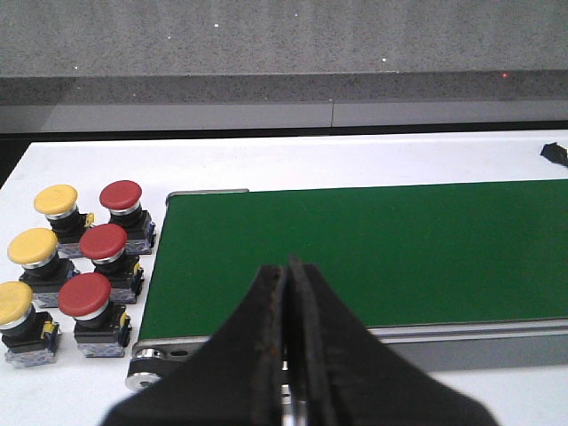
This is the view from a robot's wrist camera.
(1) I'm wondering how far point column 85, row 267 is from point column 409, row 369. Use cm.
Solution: About 44.0 cm.
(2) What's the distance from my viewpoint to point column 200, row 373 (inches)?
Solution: It's 2.5 in away.
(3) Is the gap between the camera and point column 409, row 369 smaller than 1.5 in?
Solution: no
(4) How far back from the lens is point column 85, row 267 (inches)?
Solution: It's 17.5 in away.
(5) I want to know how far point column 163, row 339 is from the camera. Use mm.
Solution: Point column 163, row 339 sits about 308 mm away.
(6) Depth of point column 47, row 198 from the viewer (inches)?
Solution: Depth: 16.2 in.
